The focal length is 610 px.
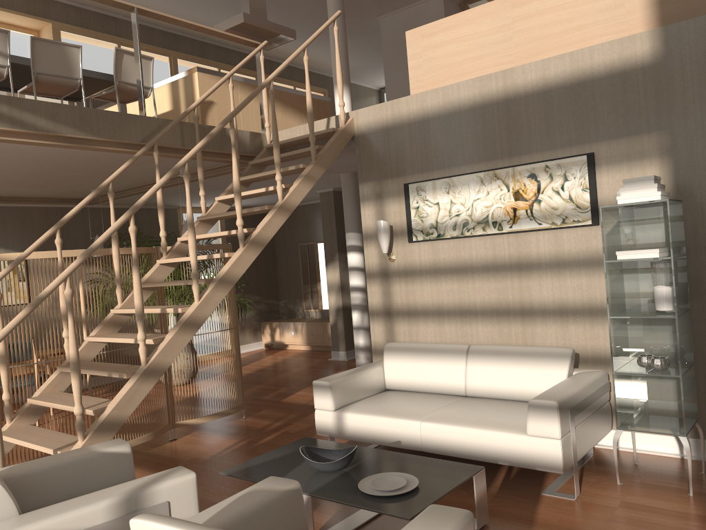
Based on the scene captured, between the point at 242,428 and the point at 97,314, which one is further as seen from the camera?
the point at 97,314

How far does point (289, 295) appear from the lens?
419 inches

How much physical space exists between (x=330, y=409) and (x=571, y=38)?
10.2 feet

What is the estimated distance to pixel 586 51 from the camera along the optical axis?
13.5ft

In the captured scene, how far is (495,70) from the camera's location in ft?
15.5

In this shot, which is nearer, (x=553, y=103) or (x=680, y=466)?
(x=680, y=466)

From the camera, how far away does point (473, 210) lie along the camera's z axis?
15.3 ft

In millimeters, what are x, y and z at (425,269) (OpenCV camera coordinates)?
(593, 37, 4988)

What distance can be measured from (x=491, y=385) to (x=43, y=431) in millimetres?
2881

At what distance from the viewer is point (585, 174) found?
4.14 m

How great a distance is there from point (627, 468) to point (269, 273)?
25.2 feet

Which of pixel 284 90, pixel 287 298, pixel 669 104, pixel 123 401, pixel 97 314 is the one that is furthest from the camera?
pixel 287 298

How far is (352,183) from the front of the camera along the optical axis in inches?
278

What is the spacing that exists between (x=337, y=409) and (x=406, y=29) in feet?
22.2

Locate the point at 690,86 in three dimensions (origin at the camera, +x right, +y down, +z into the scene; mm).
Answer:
(2059, -1088, 3731)

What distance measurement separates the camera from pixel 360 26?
32.2ft

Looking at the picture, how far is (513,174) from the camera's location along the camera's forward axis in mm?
4458

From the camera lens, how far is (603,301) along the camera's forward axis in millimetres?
4129

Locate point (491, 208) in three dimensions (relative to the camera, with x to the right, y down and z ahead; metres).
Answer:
(1.04, -0.43, 4.58)

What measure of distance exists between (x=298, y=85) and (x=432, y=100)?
7.12 metres

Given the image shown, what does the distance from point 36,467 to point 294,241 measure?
781cm

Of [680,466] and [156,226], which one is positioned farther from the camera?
[156,226]

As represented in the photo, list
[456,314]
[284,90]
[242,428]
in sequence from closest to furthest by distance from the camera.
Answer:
[456,314] < [242,428] < [284,90]
